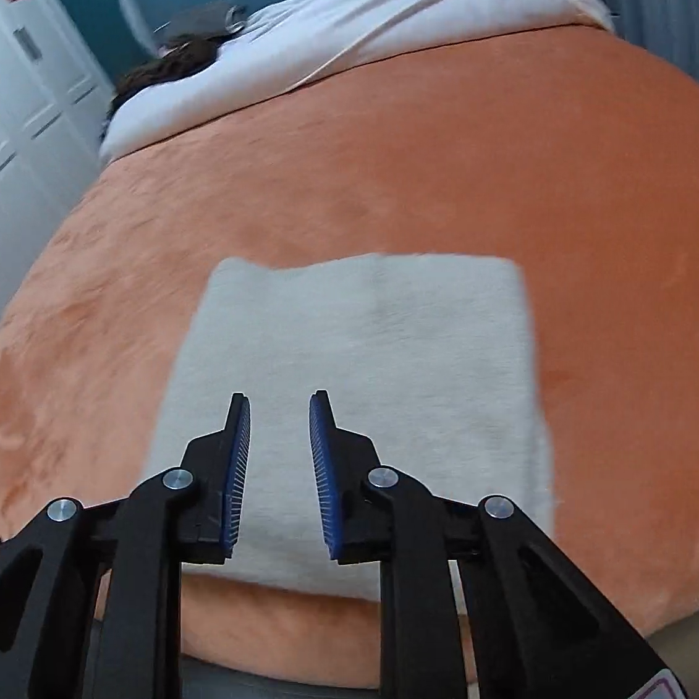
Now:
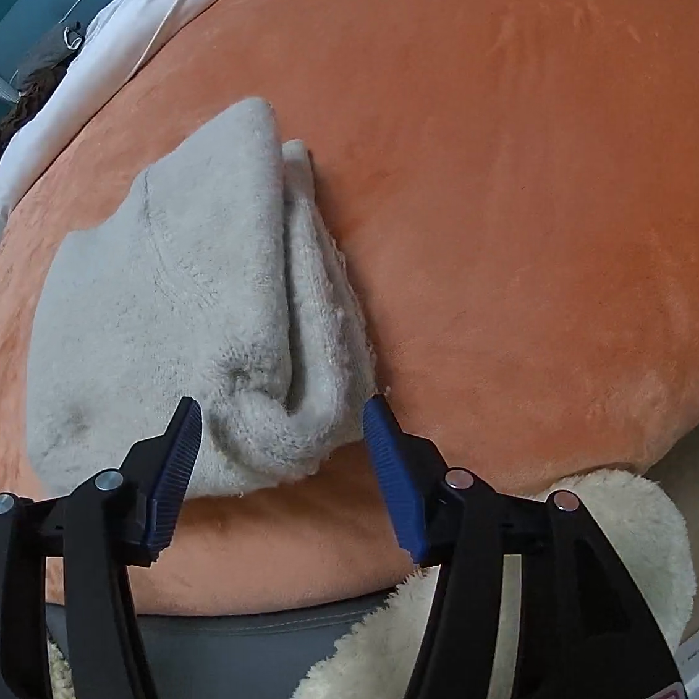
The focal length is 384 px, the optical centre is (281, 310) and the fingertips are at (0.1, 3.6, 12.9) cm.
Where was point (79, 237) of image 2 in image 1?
[250, 272]
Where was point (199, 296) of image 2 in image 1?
[452, 446]
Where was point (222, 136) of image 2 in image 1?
[487, 287]
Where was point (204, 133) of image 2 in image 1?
[461, 268]
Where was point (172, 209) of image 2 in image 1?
[415, 328]
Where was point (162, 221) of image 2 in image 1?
[401, 335]
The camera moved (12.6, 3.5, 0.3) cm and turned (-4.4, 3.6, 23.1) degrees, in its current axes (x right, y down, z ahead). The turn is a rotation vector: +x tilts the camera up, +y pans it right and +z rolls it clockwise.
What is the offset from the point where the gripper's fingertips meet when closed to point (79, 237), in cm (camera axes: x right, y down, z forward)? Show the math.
Same point in image 1: (250, 272)
Lens distortion: too large to triangulate
Depth ≈ 30.2 cm
Right of the camera ≈ -17.9 cm
Down from the camera ≈ -6.6 cm
Offset = (right, down, depth) - fingertips = (-17.9, -6.6, 30.2) - (0.1, 3.6, 12.9) = (-18.0, -10.2, 17.3) cm
Would the fingertips close on that exact spot? no
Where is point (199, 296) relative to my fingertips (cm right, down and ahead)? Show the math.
Same point in image 1: (452, 446)
Lens distortion: too large to triangulate
Depth ≈ 17.6 cm
Right of the camera = (x - centre x) · depth / focal length = (199 - 281) · 17.6 / 384 = -3.8 cm
Down from the camera = (y - centre y) · depth / focal length = (296 - 310) · 17.6 / 384 = -0.6 cm
Offset = (right, down, depth) - fingertips = (-3.8, -0.6, 17.6) - (0.1, 3.6, 12.9) = (-3.9, -4.2, 4.7) cm
Would the fingertips close on that exact spot? no
